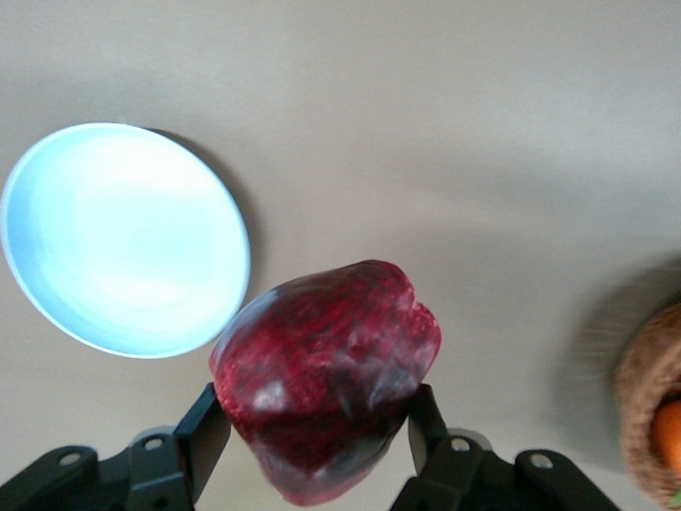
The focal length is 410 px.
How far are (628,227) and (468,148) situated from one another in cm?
15.5

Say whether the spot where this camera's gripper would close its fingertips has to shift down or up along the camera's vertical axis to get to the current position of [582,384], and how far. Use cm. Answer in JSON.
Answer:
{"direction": "down", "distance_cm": 5.9}

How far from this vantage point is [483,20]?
0.980 feet

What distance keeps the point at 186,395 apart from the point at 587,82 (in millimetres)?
447

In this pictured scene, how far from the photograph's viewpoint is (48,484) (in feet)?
0.31

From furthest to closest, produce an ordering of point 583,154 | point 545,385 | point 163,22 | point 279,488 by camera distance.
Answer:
point 545,385 > point 583,154 > point 163,22 > point 279,488

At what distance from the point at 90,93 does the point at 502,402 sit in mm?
455

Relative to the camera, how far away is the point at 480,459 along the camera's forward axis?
107 mm

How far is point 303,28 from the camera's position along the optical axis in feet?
0.99

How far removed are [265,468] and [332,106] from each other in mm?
265

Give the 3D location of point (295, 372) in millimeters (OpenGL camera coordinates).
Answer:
(-15, -34, -124)

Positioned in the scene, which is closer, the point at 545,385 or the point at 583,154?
the point at 583,154

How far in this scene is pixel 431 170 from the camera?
33.4 centimetres

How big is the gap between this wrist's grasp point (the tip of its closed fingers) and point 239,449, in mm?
317

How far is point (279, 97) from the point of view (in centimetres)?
31.8

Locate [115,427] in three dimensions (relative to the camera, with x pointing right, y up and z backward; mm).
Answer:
(-238, -174, -426)

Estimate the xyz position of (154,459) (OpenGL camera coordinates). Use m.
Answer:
(-0.048, -0.051, -0.105)

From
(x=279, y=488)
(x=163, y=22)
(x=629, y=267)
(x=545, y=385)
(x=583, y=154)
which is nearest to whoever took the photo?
(x=279, y=488)

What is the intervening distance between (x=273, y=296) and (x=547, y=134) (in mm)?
279

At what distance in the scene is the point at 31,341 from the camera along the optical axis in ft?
1.29

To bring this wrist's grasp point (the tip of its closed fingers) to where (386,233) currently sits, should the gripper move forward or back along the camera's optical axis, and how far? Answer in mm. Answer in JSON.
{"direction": "forward", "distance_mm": 188}

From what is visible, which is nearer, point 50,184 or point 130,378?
point 50,184

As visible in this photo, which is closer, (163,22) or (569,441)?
(163,22)

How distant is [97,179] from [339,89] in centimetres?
21.1

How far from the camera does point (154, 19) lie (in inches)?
11.91

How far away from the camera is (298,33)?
11.96 inches

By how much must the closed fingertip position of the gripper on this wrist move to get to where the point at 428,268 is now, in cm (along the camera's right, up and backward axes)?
(8.4, 5.5, -19.7)
